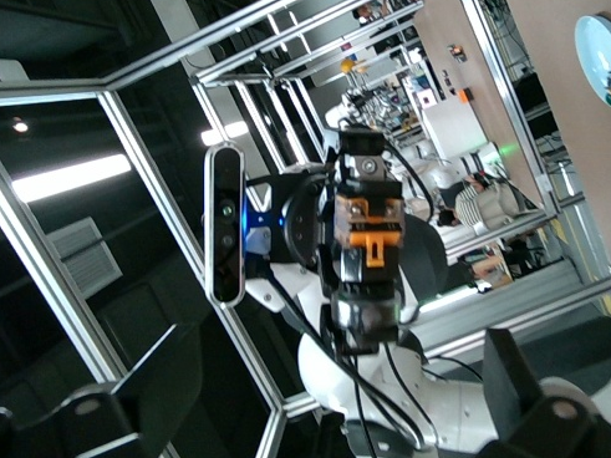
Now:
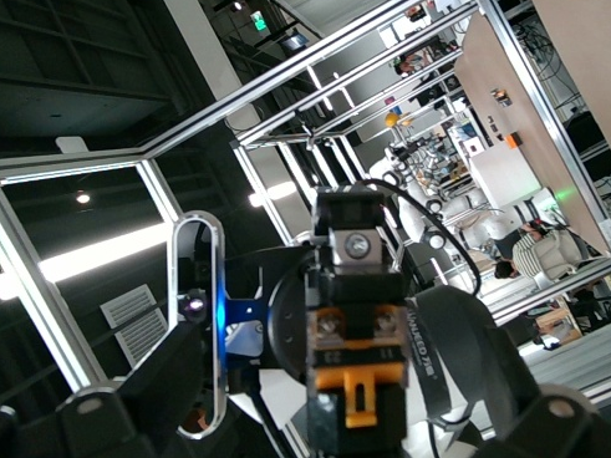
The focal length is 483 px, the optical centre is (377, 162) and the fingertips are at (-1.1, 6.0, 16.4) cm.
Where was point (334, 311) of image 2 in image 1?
[361, 200]
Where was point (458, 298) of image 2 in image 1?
[417, 221]
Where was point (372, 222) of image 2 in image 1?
[376, 152]
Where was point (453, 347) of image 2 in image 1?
[412, 260]
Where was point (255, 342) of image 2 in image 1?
[263, 244]
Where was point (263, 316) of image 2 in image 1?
[273, 223]
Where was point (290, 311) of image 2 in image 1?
[301, 217]
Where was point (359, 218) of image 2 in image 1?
[367, 148]
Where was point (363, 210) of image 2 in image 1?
[370, 144]
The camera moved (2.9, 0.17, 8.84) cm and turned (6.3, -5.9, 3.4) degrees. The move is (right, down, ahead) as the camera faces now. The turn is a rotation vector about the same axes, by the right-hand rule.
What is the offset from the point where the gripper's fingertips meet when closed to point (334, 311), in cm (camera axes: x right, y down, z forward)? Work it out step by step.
Match in image 1: (361, 200)
Lens distortion: small
Without the rotation = (361, 200) rotated by (-6.3, 5.9, -3.4) degrees = (415, 254)
Parallax in x = 415 − 334 = 81 px
Pixels from centre = 415 − 377 = 38 px
Depth = (focal length × move right − pixels from centre × move ahead) ÷ parallax = (483 × 2.9 − 38 × 8.84) ÷ 81 = (1400.7 − 335.92) ÷ 81 = 1064.78 ÷ 81 = 13.1 cm
Right of the camera = (x − centre x) × depth ÷ focal length = (334 − 377) × 13.1 ÷ 483 = -1.2 cm
Down from the camera = (y − centre y) × depth ÷ focal length = (311 − 162) × 13.1 ÷ 483 = 4.0 cm
From the fingertips = (right, down, depth) − fingertips = (-1.2, 4.0, 13.1) − (-1.1, 6.0, 16.4) = (-0.1, -2.0, -3.3) cm
Between the fingers? no
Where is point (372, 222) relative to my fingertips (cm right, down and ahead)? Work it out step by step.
Match in image 1: (376, 152)
Lens distortion: small
Without the rotation = (376, 152) rotated by (-6.3, 5.9, -3.4) degrees = (427, 204)
Parallax in x = 427 − 372 = 55 px
Pixels from centre = 427 − 377 = 50 px
Depth = (focal length × move right − pixels from centre × move ahead) ÷ parallax = (483 × 2.9 − 50 × 8.84) ÷ 55 = (1400.7 − 442) ÷ 55 = 958.7 ÷ 55 = 17.4 cm
Right of the camera = (x − centre x) × depth ÷ focal length = (372 − 377) × 17.4 ÷ 483 = -0.2 cm
Down from the camera = (y − centre y) × depth ÷ focal length = (222 − 162) × 17.4 ÷ 483 = 2.2 cm
From the fingertips = (right, down, depth) − fingertips = (-0.2, 2.2, 17.4) − (-1.1, 6.0, 16.4) = (0.9, -3.8, 1.0) cm
Between the fingers? no
